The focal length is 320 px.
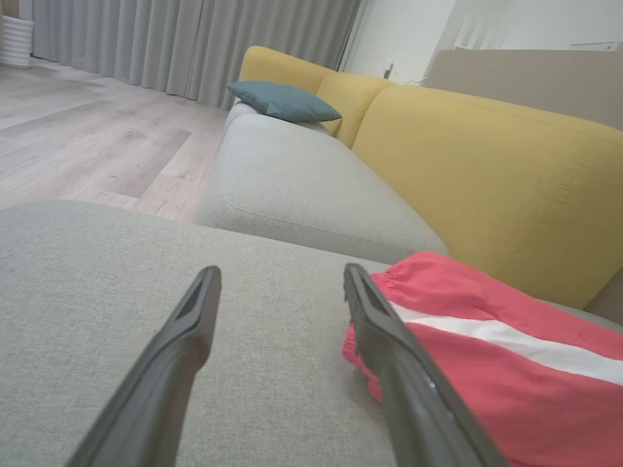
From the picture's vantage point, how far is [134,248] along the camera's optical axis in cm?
31.8

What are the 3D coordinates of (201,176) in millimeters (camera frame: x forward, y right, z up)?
(1560, -551, 289)

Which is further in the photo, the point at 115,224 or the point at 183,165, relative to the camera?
the point at 183,165

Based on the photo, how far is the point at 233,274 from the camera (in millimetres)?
325

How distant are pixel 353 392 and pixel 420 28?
2231 mm

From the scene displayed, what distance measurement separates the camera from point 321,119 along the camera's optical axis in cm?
175.0

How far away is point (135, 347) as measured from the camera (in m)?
0.213

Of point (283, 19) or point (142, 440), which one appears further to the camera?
point (283, 19)

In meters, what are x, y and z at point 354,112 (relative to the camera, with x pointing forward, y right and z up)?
(1.692, 0.220, 0.625)

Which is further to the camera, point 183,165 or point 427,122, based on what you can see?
point 183,165

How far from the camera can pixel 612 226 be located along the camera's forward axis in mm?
651

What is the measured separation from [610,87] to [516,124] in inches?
14.31

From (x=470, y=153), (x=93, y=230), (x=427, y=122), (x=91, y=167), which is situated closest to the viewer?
(x=93, y=230)

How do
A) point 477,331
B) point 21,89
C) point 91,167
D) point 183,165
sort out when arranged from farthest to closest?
point 21,89, point 183,165, point 91,167, point 477,331

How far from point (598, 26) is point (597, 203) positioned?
1.057 m

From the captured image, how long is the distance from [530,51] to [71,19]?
3796 mm

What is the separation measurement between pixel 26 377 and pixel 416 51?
2.225 m

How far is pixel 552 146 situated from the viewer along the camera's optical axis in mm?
651

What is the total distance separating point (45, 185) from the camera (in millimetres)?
1010

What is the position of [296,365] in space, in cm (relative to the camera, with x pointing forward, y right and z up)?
(24.6, -1.1, -10.4)

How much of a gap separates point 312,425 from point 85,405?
14.3cm

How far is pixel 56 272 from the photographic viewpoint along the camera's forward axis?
25.2 cm

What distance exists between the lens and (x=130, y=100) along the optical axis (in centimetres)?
250.2
